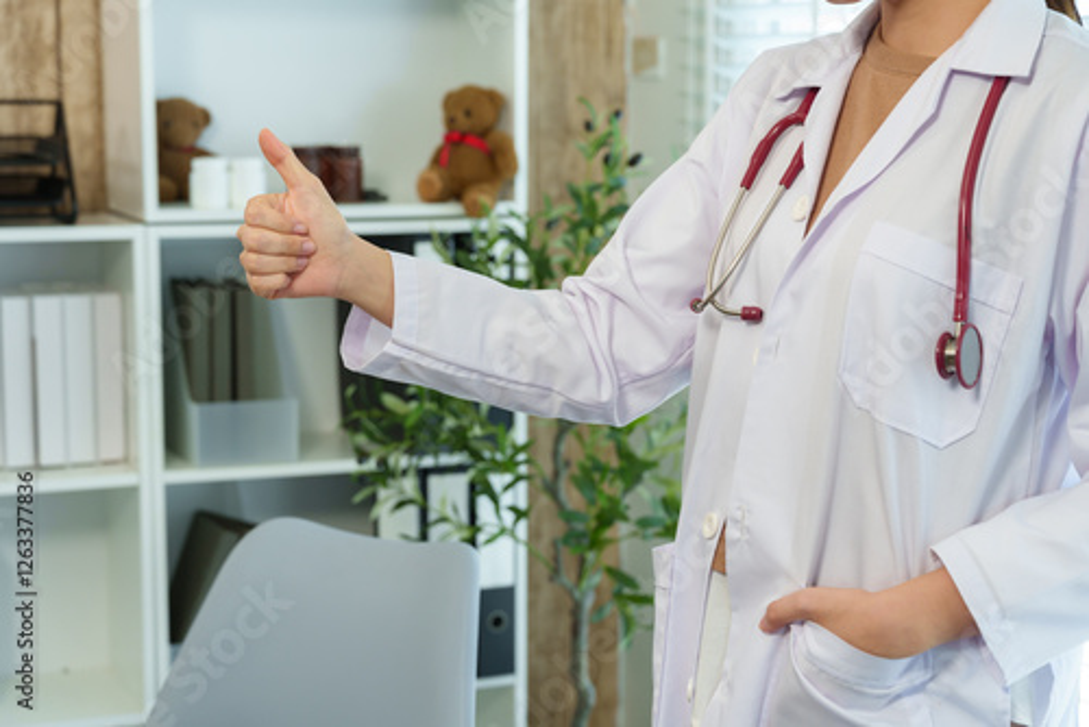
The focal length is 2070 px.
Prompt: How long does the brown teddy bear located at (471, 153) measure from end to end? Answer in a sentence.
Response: The estimated length of the brown teddy bear located at (471, 153) is 0.6 ft.

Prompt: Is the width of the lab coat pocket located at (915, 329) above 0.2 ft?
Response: yes

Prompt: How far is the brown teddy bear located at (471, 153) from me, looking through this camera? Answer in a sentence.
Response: In this image, the depth of the brown teddy bear located at (471, 153) is roughly 9.4 ft.

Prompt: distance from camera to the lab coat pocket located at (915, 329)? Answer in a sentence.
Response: The lab coat pocket located at (915, 329) is at a depth of 5.5 ft.

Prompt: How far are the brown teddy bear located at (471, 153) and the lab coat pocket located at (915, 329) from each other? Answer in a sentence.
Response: As the crow flies, the brown teddy bear located at (471, 153) to the lab coat pocket located at (915, 329) is 4.3 ft.

